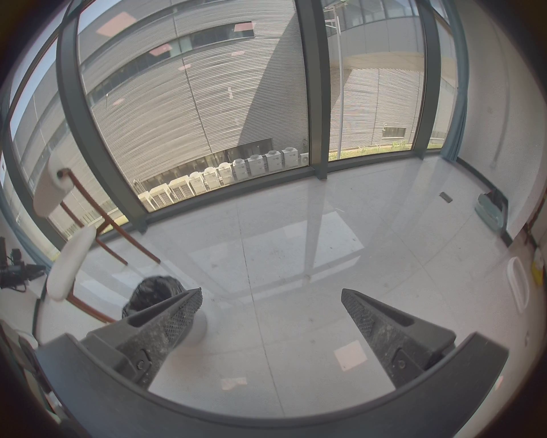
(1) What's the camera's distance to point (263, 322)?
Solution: 47.7 cm
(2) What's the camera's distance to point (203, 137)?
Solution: 78.0 cm
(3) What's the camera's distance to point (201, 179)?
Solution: 96.0 cm
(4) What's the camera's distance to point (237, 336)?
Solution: 45.1 cm
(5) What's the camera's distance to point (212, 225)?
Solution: 86.2 cm
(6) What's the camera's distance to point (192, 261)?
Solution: 70.3 cm
